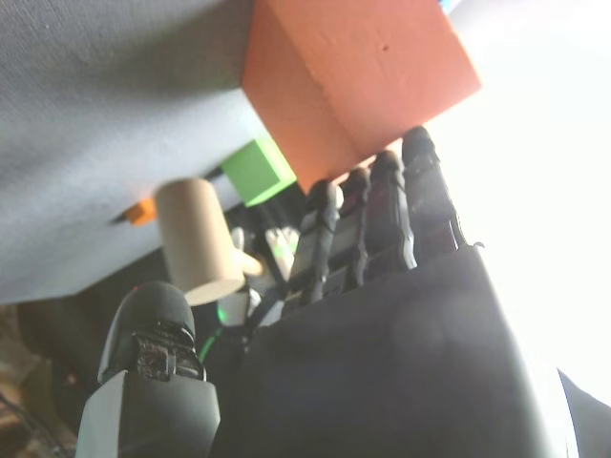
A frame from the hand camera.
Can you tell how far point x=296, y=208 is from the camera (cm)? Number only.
91.2
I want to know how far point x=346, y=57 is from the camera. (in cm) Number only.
16.4
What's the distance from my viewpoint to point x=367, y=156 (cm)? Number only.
16.6
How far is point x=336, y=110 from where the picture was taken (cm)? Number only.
16.3
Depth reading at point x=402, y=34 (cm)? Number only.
17.1
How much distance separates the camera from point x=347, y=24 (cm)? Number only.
16.4
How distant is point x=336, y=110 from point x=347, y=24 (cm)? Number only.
4.6
